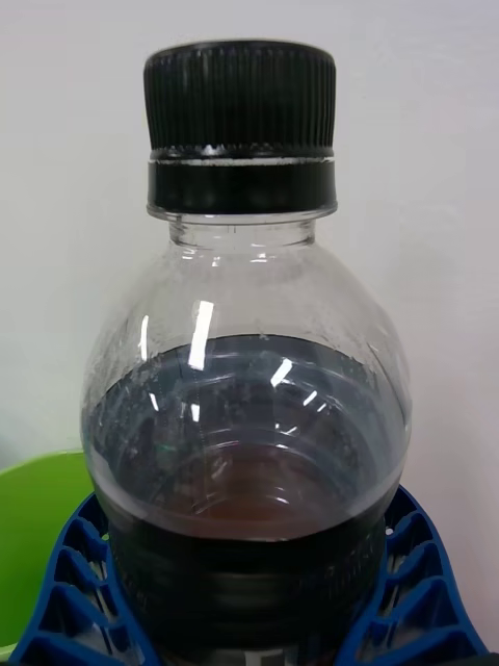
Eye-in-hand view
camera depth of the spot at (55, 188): 292 mm
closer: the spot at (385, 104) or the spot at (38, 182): the spot at (385, 104)
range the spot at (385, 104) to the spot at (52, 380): 347 mm
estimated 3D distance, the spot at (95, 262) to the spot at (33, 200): 69 mm
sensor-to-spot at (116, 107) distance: 249 mm
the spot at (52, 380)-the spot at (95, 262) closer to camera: the spot at (95, 262)
